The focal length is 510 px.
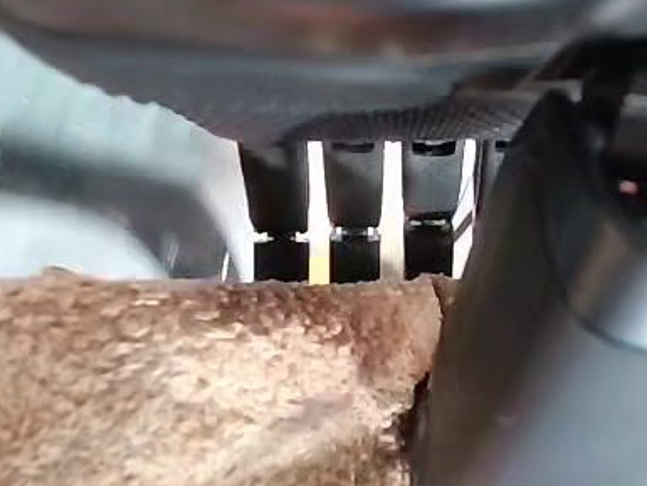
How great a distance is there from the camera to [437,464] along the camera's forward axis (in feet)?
0.287

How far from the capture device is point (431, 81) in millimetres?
63

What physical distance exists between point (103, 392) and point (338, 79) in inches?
3.01

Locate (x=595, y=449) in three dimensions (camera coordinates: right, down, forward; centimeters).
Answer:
(3.9, 3.0, 6.8)

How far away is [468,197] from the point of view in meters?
0.145

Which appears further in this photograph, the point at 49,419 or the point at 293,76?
the point at 49,419

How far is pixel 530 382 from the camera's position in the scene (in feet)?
0.215

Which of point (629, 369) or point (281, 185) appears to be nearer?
point (629, 369)

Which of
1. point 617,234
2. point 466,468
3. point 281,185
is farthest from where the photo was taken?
point 281,185

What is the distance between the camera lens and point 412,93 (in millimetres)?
67

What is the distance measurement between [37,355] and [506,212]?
3.57 inches

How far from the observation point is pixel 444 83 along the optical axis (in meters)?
0.064

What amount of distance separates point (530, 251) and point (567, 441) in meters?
0.031

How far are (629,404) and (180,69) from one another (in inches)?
2.72

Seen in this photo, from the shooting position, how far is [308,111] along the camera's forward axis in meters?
0.075

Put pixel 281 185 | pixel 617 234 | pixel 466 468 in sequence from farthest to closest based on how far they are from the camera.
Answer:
pixel 281 185, pixel 466 468, pixel 617 234

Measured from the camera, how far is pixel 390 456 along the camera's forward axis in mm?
91

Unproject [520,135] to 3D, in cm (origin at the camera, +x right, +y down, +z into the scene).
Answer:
(2.6, -1.4, 6.5)

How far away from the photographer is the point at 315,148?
137 millimetres

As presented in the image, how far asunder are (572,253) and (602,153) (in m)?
0.011

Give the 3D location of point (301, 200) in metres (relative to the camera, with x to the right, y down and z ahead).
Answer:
(-0.005, -0.011, 0.134)

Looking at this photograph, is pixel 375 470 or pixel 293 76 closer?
pixel 293 76

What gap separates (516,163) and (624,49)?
0.66 inches
